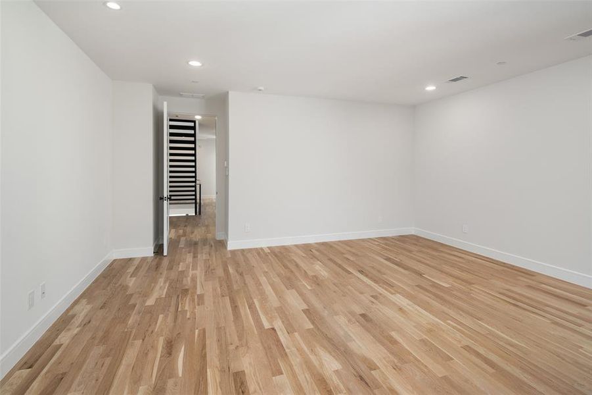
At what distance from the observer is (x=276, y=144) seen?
4.96 m

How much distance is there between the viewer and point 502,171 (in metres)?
4.18

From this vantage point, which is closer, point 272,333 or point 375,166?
point 272,333

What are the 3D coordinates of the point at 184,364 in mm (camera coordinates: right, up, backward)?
(-727, -1091, -1916)

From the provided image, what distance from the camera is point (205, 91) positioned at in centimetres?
468

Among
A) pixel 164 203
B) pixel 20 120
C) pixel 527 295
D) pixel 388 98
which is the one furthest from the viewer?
pixel 388 98

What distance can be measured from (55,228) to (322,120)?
159 inches

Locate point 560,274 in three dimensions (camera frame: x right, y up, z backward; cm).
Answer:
(318, -92, -352)

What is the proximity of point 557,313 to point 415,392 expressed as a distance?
6.46 ft

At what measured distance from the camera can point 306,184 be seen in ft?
17.0

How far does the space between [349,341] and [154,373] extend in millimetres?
1336

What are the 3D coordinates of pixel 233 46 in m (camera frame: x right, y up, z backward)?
(-0.63, 1.53, -2.96)

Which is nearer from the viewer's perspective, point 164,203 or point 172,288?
point 172,288

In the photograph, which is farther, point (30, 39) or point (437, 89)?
point (437, 89)

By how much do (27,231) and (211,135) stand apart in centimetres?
1022

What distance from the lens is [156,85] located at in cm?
434

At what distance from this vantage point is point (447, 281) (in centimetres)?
343

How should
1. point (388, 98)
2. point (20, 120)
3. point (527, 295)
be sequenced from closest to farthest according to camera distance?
point (20, 120) < point (527, 295) < point (388, 98)

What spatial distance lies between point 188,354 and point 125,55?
10.2 feet

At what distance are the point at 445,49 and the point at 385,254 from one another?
9.32 ft

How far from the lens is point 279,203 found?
5.02 m

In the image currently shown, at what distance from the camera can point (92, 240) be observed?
11.3 ft

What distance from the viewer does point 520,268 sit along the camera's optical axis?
3887 mm
